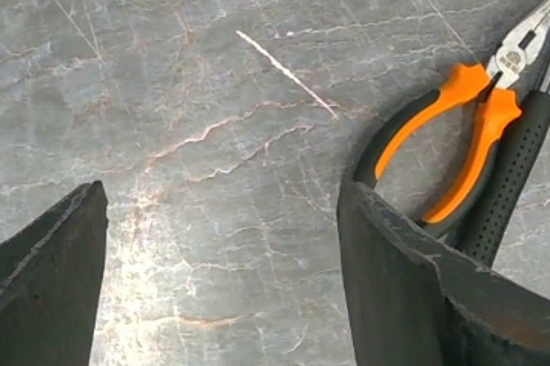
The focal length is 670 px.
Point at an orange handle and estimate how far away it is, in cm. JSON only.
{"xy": [499, 111], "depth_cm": 32.9}
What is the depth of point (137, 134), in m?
0.35
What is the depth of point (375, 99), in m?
0.35
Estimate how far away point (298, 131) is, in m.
0.35
